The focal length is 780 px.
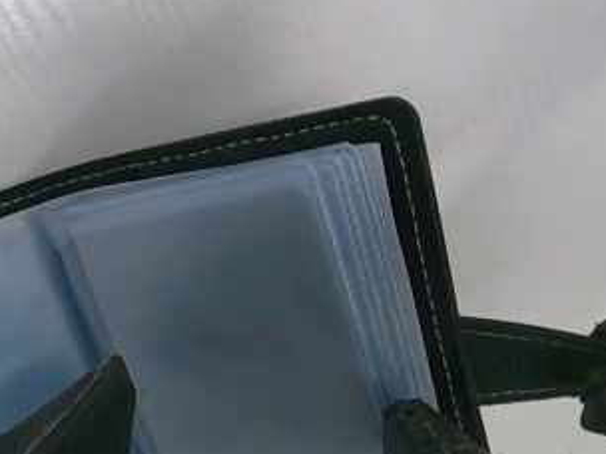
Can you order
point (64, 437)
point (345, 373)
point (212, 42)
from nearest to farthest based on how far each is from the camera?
point (64, 437)
point (345, 373)
point (212, 42)

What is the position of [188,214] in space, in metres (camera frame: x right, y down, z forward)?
(-0.021, -0.002, 0.142)

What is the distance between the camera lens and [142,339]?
156mm

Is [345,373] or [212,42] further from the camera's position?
[212,42]

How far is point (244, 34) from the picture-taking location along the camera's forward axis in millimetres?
184

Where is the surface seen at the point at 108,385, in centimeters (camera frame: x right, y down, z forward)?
(-3.6, 2.9, 14.1)

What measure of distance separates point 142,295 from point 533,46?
141mm

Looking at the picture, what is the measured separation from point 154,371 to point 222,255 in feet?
0.108

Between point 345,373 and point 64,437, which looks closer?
point 64,437

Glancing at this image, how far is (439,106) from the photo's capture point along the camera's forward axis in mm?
216

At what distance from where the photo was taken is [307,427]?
0.489ft

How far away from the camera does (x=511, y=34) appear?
0.743 feet

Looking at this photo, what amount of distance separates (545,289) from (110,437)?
158mm

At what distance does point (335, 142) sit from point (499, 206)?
11.0 centimetres

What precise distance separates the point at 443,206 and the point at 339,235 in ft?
0.302

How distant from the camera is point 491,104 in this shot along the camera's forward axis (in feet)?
0.739

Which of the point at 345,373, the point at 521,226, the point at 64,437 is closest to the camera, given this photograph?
the point at 64,437

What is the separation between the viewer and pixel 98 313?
158 millimetres

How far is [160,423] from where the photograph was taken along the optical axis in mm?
163

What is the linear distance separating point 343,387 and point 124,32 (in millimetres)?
88

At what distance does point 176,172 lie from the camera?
153 mm

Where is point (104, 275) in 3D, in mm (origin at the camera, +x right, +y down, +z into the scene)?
(-39, 10, 154)
